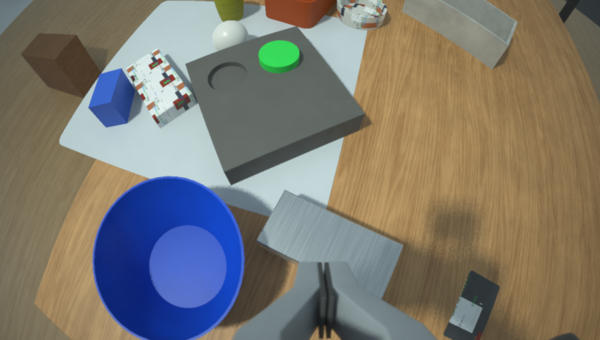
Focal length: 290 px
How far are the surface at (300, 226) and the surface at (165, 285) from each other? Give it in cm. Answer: Around 16.5 centimeters
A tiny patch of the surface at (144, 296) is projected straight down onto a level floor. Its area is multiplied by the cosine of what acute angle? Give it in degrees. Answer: Around 63°
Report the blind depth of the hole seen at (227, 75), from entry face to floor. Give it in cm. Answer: Around 0.8 centimeters
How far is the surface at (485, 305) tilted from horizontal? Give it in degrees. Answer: Around 0°
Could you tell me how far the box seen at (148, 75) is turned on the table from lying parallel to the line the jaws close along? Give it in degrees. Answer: Around 50°
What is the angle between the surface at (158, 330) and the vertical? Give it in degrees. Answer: Around 21°
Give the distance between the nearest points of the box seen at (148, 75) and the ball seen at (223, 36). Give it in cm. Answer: Around 7.1 centimeters
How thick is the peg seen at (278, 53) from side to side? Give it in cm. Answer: Around 5.4 centimeters
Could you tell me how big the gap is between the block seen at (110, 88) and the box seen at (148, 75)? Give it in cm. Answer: Around 0.4 centimeters
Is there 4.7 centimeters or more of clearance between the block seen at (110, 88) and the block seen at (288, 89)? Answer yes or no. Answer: Yes
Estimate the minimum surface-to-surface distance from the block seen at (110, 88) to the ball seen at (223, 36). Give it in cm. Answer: Around 14.4 centimeters
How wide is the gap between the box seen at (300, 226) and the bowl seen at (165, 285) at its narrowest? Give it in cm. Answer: Around 2.0 centimeters
